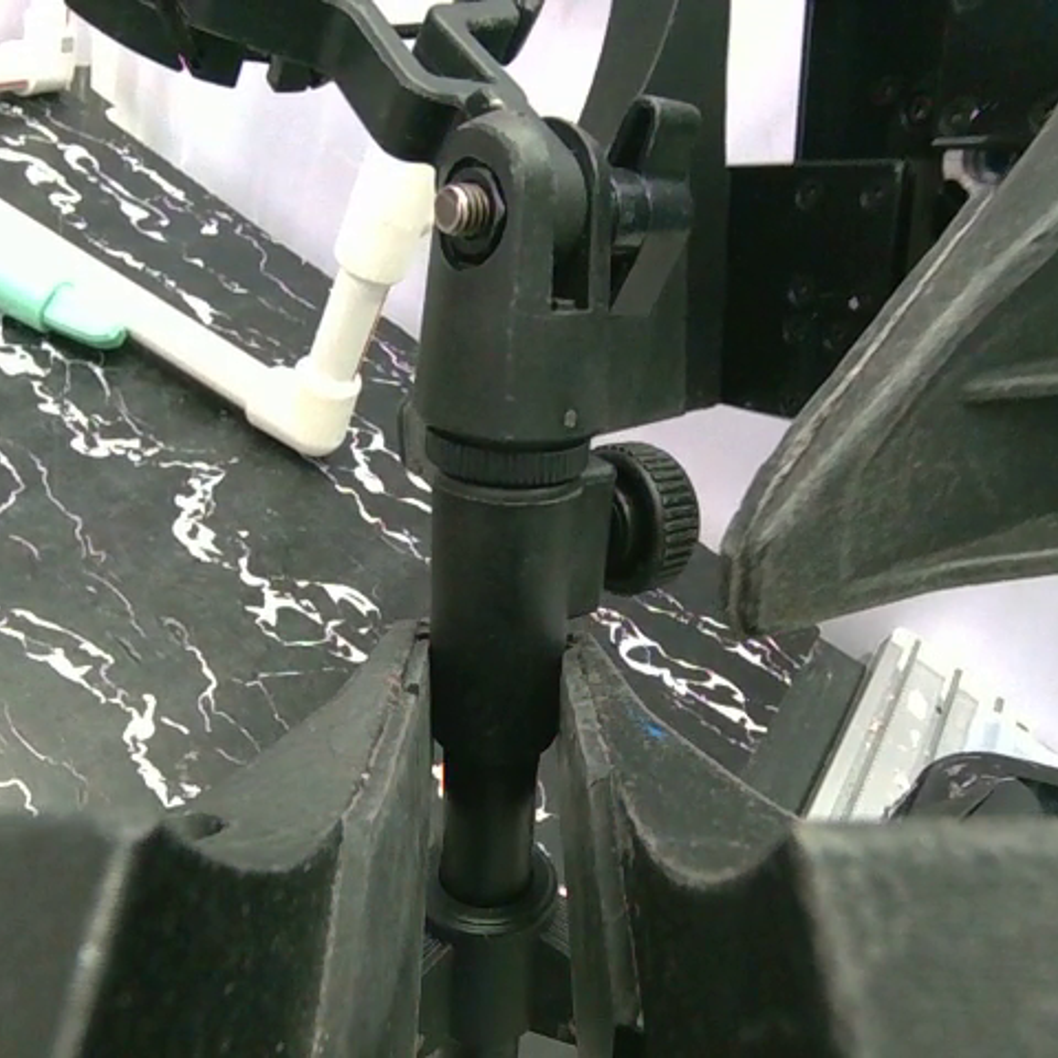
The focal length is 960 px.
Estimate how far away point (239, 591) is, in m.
0.42
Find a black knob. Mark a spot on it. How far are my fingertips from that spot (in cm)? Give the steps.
Where the fingertips would meet: at (496, 651), depth ≈ 14.9 cm
Black knob: at (655, 497), depth ≈ 13.1 cm
Ahead = object depth − fingertip depth = 13.1 − 14.9 = -1.8 cm
Right of the fingertips ≈ 2.2 cm
Down from the fingertips ≈ -2.3 cm
Straight-line distance = √(ahead² + right² + down²) = √((-1.8)² + 2.2² + (-2.3)²) = 3.7 cm
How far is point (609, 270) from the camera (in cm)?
11.3
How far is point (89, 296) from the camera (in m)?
0.50
